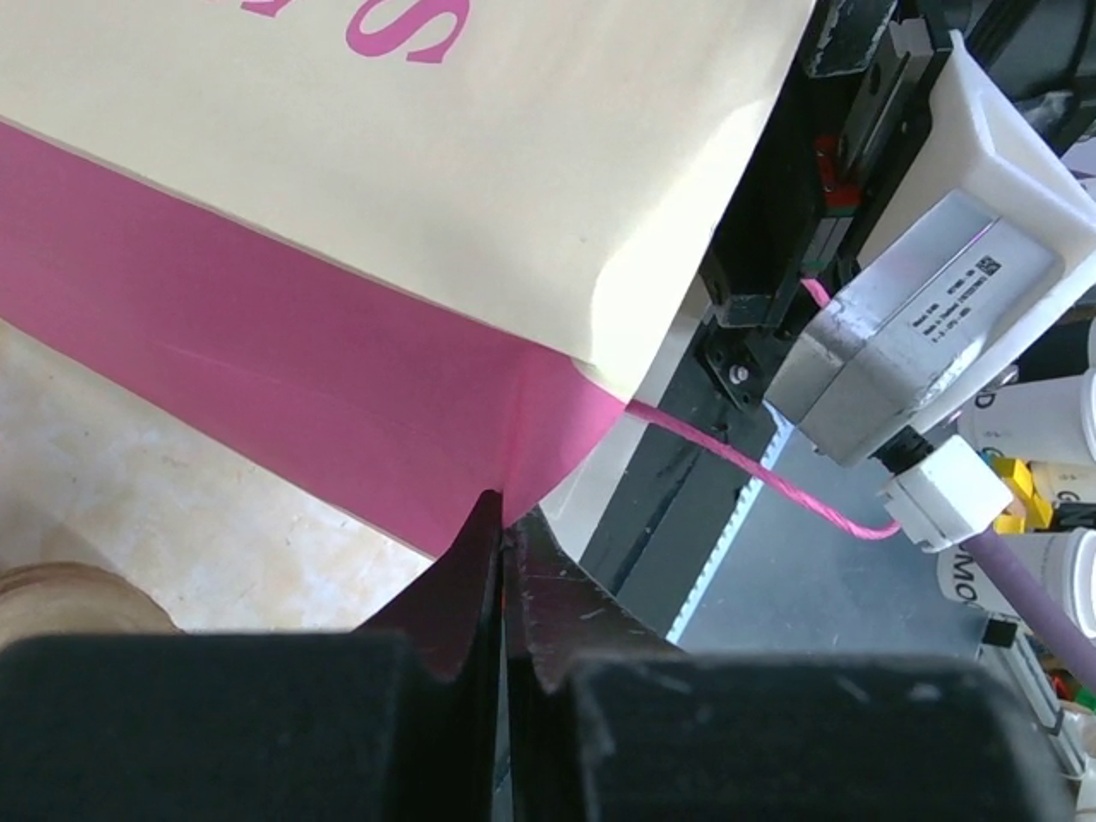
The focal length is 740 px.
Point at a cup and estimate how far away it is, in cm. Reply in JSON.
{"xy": [1066, 420], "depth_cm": 64.5}
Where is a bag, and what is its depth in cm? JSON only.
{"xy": [345, 213], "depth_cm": 11.9}
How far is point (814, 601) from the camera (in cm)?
57.2
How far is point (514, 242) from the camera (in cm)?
11.4
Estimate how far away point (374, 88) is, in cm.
12.1
